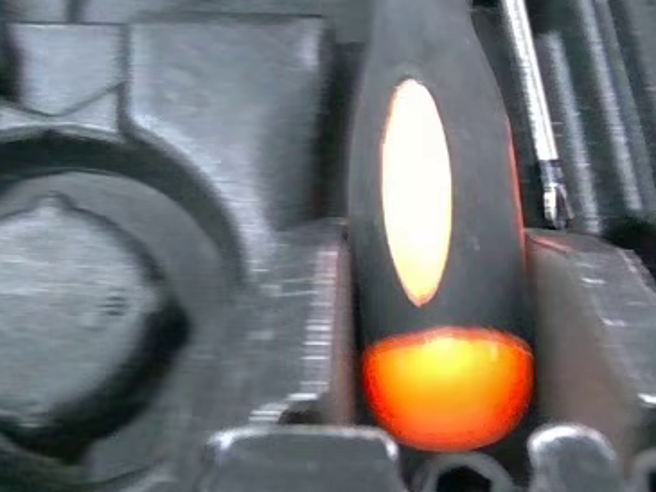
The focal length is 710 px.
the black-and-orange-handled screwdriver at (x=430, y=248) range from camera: 3 in
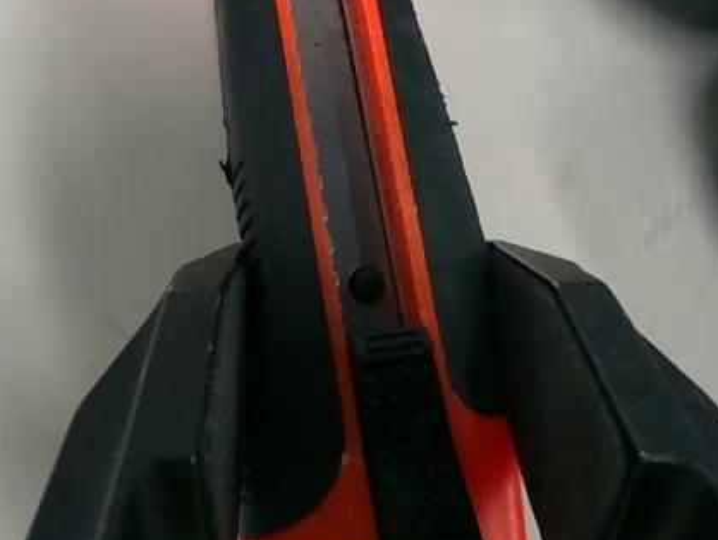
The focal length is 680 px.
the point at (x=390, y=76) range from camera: 4 in
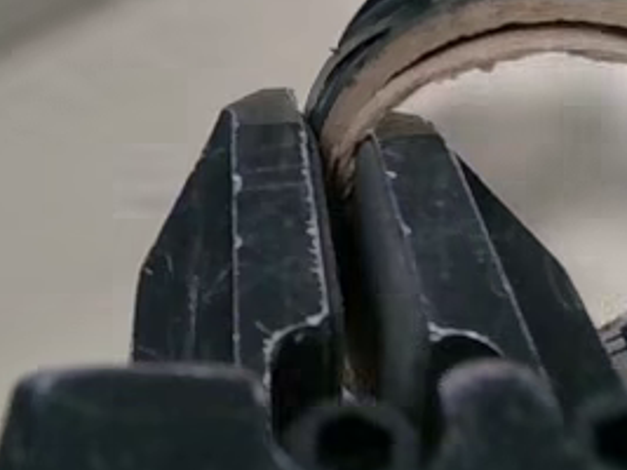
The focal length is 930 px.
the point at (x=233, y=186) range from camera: 3 in
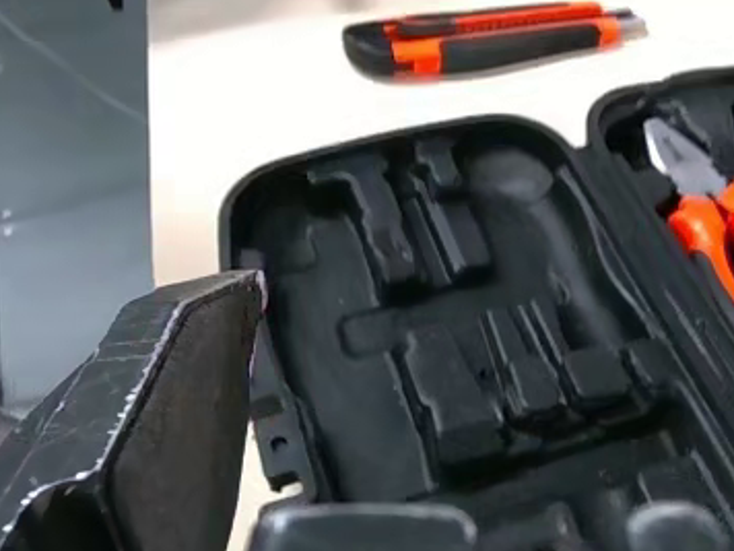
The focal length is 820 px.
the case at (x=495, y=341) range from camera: 11 in
